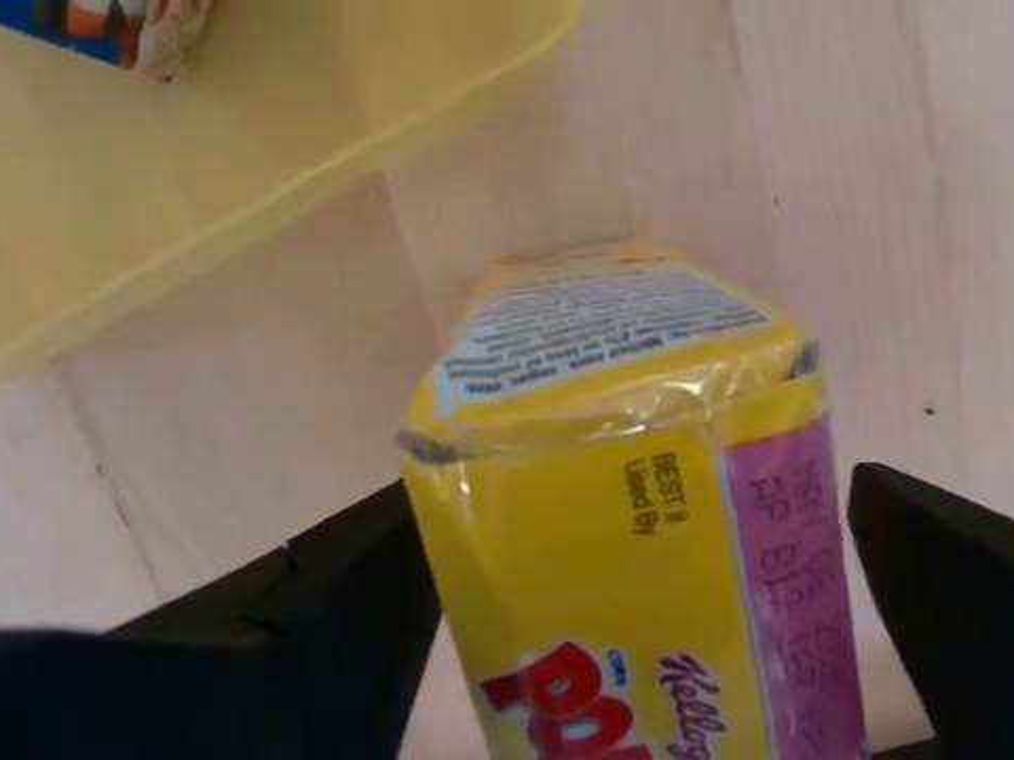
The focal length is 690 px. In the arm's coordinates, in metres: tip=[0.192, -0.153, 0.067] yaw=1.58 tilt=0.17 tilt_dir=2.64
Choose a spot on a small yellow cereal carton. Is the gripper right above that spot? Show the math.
Small yellow cereal carton: pixel (624, 526)
Spot straight below the gripper: (666, 494)
Gap right in the picture ≈ -0.012 m
Gap up in the picture ≈ 0.013 m (measured in the arm's xy plane; from this camera angle, the point appears below the landing spot)
Picture right, in the arm's axes = (cos(yaw), sin(yaw)) = (cos(1.58), sin(1.58)) = (-0.009, 1.000)
Picture up, in the arm's axes = (-sin(yaw), cos(yaw)) = (-1.000, -0.009)
Move = gap right * picture right + gap up * picture up = -0.012 * (-0.009, 1.000) + 0.013 * (-1.000, -0.009) = (-0.013, -0.012) m
Goal = tip + move = (0.192, -0.153) + (-0.013, -0.012) = (0.179, -0.165) m
Length of the move = sqrt((-0.013)^2 + (-0.012)^2) = 0.018 m
Lined up (within 0.02 m)? 0.018 < 0.02, so yes
